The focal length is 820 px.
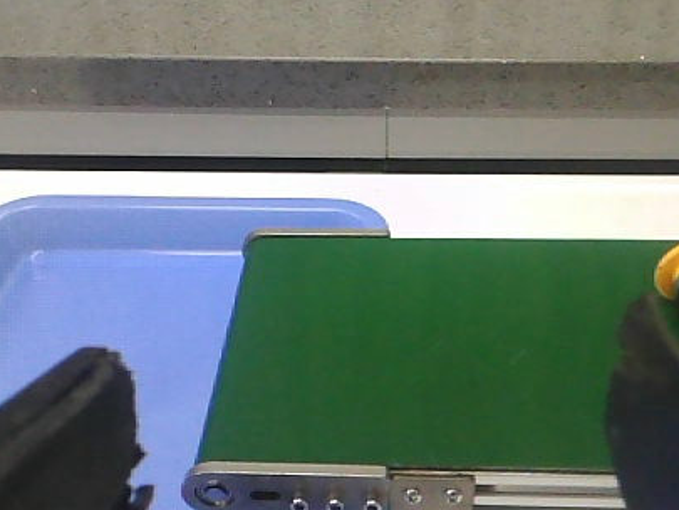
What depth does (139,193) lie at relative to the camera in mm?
597

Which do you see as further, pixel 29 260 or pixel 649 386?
pixel 29 260

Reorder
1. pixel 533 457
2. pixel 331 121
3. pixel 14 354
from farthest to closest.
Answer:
pixel 331 121 → pixel 14 354 → pixel 533 457

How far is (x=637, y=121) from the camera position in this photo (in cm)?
58.2

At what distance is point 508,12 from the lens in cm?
62.5

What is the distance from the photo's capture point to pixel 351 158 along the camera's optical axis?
2.026 ft

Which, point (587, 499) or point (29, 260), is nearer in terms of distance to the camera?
point (587, 499)

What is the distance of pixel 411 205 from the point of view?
0.583 meters

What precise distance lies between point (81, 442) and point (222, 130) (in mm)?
525

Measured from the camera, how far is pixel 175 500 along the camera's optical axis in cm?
39.6

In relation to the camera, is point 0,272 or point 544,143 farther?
point 544,143

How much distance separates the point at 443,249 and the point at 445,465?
13.8cm

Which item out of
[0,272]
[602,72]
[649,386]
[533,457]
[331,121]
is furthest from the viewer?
[331,121]

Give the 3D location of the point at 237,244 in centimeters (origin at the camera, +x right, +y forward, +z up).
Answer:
(-6.7, 53.9, 0.7)

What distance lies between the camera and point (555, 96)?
1.881 feet

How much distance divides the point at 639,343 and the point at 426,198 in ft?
1.603

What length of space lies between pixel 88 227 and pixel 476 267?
264 millimetres

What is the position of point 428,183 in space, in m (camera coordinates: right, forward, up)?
(0.066, 0.603, 0.053)

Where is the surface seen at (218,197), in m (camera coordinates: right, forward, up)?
(-0.079, 0.543, 0.038)

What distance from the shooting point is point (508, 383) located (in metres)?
0.359

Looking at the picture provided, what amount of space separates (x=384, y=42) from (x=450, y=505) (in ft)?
1.165

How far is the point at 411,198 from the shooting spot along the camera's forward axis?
1.932 feet

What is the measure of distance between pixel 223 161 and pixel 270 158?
0.036 m
